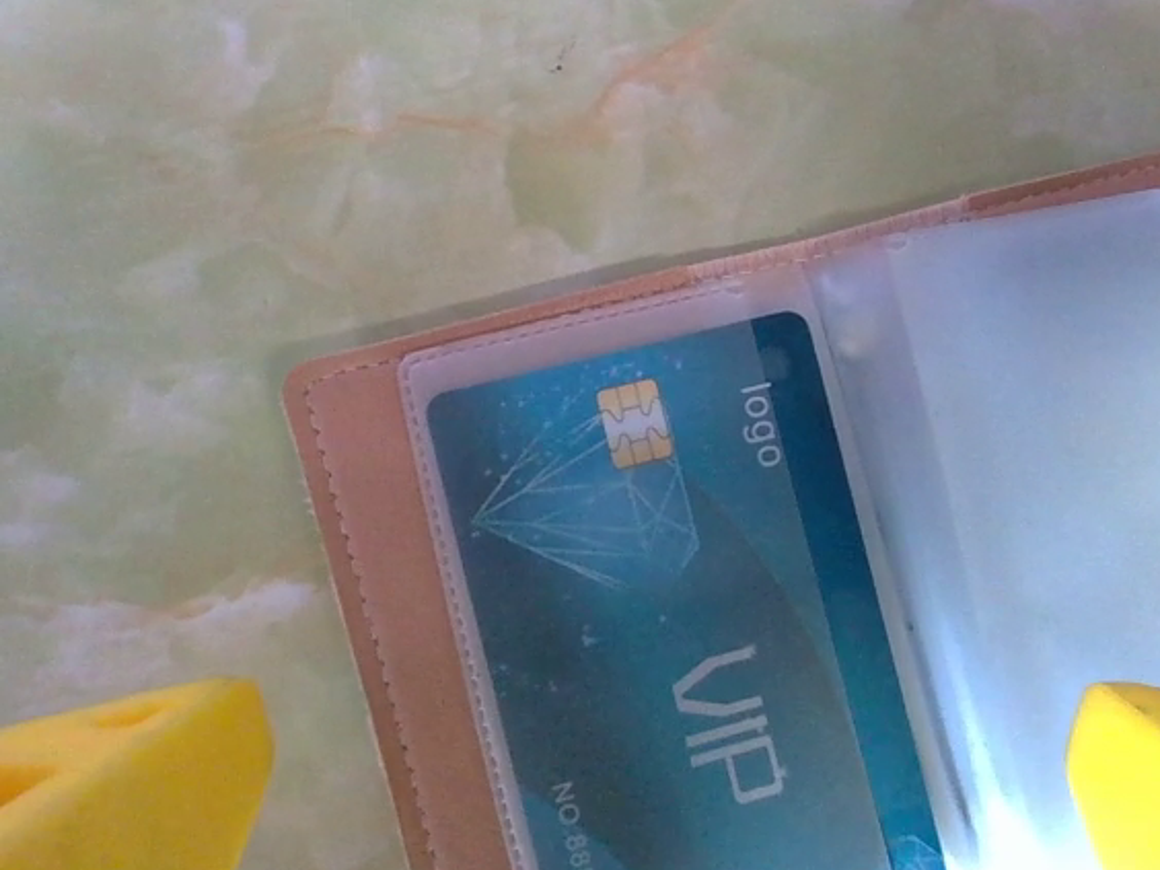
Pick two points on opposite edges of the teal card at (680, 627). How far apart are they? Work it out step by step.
Real span ≈ 5.9 cm
Opposite edges: (473, 676), (875, 582)
Span in the image = √((875 - 473)² + (676 - 582)²) = 413 px
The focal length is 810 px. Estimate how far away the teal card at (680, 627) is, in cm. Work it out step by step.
Depth = focal length · real span / span in the image = 810 · 5.9 / 413 = 11.6 cm
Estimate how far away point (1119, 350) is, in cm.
12.5
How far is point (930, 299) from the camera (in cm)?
12.2
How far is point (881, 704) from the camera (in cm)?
11.7
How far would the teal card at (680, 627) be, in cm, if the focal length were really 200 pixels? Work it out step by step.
Depth = focal length · real span / span in the image = 200 · 5.9 / 413 = 2.9 cm
